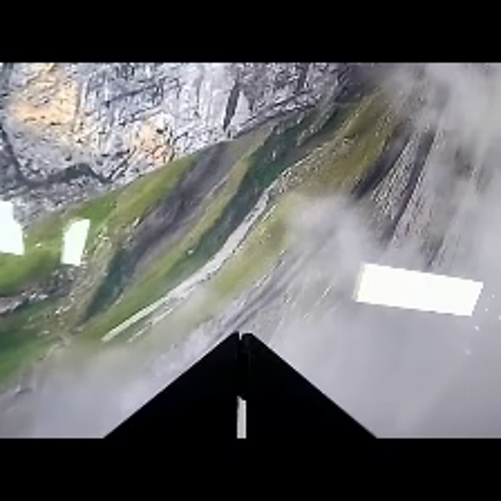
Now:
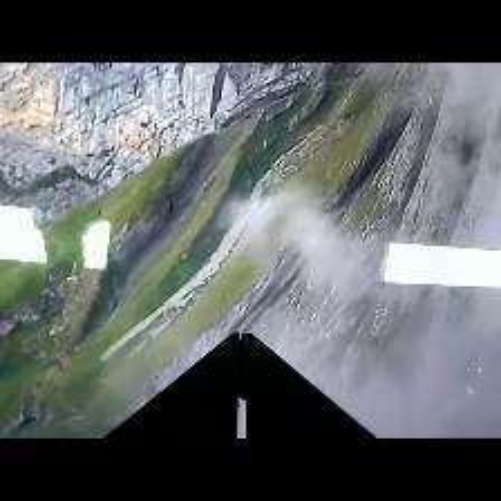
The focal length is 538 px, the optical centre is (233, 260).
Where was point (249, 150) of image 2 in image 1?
[258, 160]
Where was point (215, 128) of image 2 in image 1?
[228, 139]
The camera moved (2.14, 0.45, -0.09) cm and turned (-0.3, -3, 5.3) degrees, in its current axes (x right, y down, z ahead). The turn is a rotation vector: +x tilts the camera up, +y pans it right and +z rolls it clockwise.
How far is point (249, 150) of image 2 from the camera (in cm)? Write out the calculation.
Same point in image 1: (258, 160)
Lens distortion: small
Without the rotation = (258, 160) rotated by (0.3, 3, -5.3) degrees = (277, 154)
Parallax in x = 277 − 249 = 28 px
Pixels from centre = 277 − 233 = 44 px
Depth = (focal length × move right − pixels from centre × move ahead) ÷ parallax = (538 × 2.14 − 44 × (-0.09)) ÷ 28 = (1151.32 − (-3.96)) ÷ 28 = 1155.28 ÷ 28 = 41.3 cm
